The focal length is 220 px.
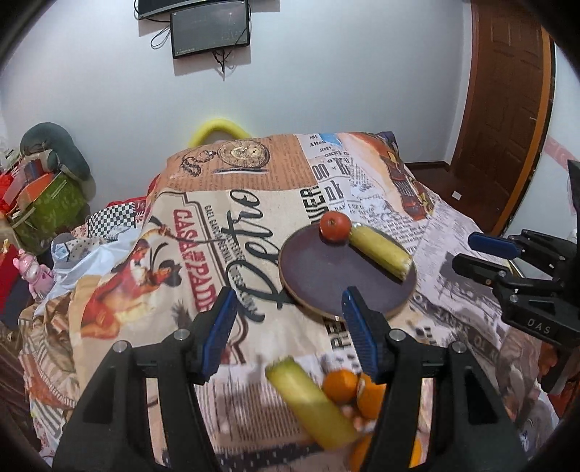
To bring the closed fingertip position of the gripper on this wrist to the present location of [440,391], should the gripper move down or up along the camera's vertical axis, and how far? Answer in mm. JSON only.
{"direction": "down", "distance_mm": 19}

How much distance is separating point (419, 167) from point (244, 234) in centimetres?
203.8

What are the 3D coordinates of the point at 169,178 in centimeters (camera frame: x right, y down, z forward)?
(-26.3, -12.0, 42.3)

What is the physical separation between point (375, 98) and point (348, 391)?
1.62 metres

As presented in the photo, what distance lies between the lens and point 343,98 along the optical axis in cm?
121.1

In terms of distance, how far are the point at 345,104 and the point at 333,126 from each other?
7.02 inches

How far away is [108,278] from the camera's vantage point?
9.36 inches

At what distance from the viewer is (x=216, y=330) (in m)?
0.08

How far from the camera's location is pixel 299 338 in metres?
0.23

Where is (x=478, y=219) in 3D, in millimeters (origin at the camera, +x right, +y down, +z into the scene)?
(1497, -121, 1308)

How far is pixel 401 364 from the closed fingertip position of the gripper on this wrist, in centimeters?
8.2

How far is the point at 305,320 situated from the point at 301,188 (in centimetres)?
29.2

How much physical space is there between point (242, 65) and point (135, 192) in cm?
101.6

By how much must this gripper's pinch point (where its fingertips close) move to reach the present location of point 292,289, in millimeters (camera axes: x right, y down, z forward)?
(2, 30, 129)

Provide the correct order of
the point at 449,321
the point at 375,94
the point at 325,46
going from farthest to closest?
the point at 375,94, the point at 325,46, the point at 449,321

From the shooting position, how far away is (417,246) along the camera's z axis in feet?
1.11

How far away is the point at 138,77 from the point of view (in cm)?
75.7

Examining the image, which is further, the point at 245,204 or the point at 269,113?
the point at 269,113

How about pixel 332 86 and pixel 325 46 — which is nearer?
pixel 325 46

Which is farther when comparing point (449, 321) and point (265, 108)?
point (265, 108)

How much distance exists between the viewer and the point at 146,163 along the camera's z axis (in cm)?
110.0

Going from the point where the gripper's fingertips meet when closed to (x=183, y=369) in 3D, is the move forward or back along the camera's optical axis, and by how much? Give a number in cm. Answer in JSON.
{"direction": "back", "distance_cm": 7.4}

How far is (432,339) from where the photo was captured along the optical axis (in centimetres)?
21.8

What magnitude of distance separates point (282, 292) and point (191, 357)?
21.9 centimetres

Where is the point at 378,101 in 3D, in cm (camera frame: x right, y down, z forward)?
(61.1, -92.8, 127.5)

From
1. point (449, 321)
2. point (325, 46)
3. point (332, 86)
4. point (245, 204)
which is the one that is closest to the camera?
point (449, 321)

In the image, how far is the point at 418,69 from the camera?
1.13 metres
